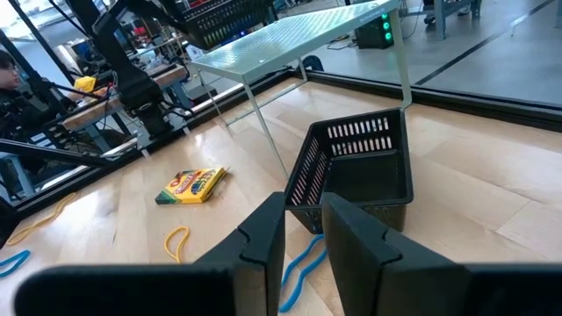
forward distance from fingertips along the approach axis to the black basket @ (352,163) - 23.8cm
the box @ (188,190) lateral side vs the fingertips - Left
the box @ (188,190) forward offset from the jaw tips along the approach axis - 29.6cm
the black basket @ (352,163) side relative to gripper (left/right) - Right
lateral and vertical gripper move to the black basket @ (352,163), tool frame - Right 8.0cm, then down 7.8cm
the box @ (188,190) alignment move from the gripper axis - Left 15.2cm, then down 14.6cm
